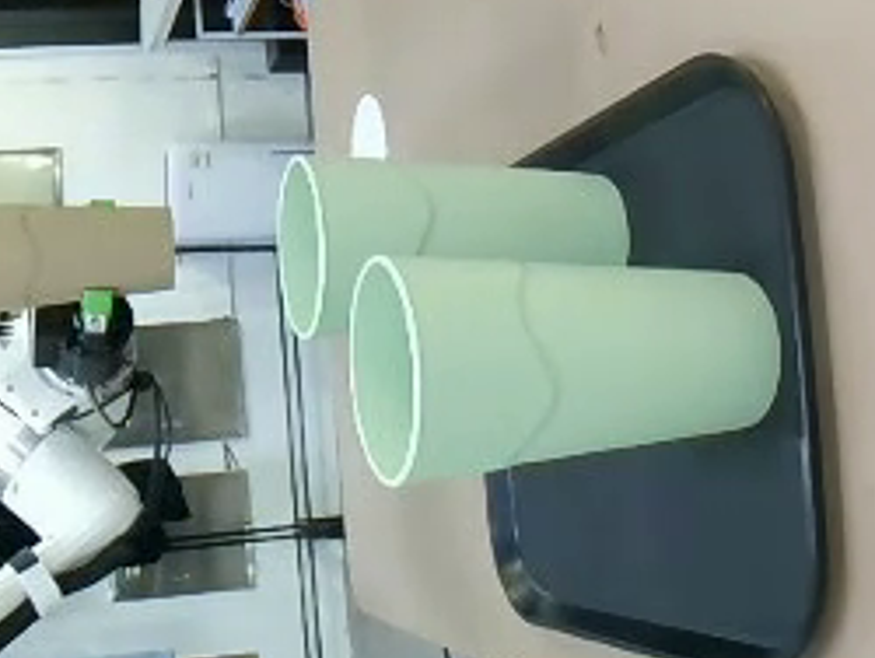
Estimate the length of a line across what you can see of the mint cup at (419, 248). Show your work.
Real size ~ 17.1 cm
Edge pixels: (278, 248), (628, 248)
Size in pixels = 628 - 278 = 350 px
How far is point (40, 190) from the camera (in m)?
4.125
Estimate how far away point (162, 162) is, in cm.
423.7
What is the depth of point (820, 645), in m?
0.487
